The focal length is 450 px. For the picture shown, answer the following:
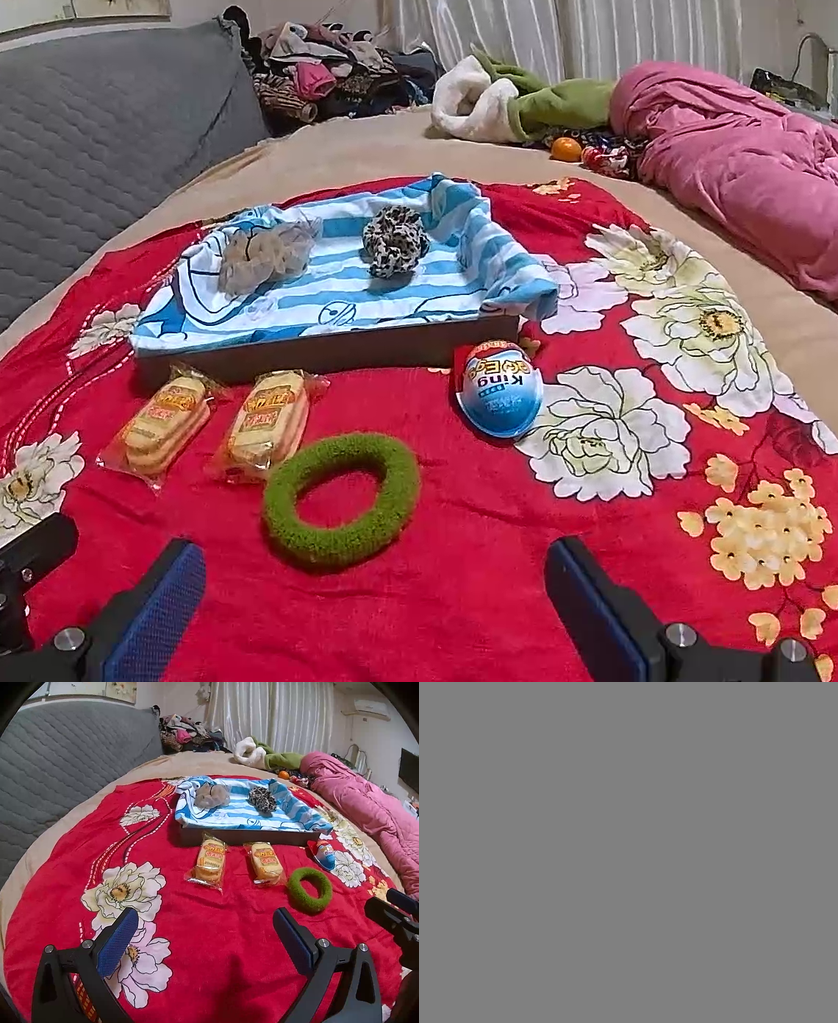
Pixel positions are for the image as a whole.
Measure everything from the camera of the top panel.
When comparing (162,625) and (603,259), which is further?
(603,259)

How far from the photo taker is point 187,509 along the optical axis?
0.729ft

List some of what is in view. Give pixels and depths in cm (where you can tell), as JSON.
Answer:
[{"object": "leopard scrunchie", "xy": [395, 238], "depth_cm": 41.4}, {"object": "pink quilt", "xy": [823, 196]}, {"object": "flat dark tray", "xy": [353, 347], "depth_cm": 31.8}, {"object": "blue egg-shaped treat", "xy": [500, 389], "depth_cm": 25.2}, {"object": "green fuzzy ring", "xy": [343, 501]}, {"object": "beige scrunchie", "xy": [265, 256], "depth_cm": 43.4}]

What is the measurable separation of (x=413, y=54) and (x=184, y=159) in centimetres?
167.8

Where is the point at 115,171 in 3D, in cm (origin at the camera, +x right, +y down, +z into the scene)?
(-71.2, -45.1, 86.6)

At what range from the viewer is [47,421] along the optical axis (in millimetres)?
298

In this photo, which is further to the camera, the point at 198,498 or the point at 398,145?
the point at 398,145

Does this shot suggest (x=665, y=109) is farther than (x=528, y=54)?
No

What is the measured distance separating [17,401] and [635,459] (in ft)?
1.766

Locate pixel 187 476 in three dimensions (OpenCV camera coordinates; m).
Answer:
(-0.147, 0.082, 0.250)

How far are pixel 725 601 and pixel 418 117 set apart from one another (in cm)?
161.7

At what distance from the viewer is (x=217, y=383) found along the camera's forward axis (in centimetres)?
31.8

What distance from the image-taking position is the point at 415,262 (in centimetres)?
41.4

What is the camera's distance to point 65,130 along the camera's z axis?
0.706 m

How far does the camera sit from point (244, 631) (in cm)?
15.6

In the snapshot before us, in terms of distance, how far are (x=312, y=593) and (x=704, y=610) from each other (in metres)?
0.183

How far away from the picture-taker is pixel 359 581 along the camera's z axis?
7.05 inches

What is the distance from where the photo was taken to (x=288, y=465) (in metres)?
0.219
